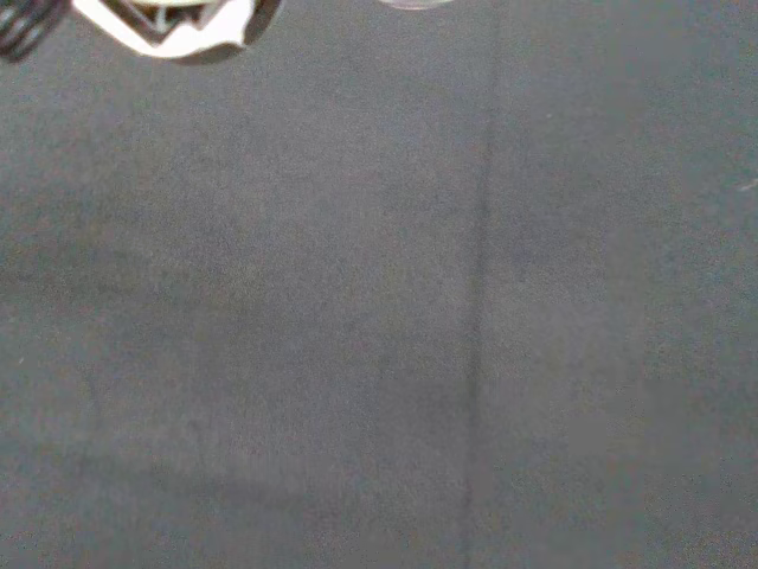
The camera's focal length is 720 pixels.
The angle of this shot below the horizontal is 57 deg.
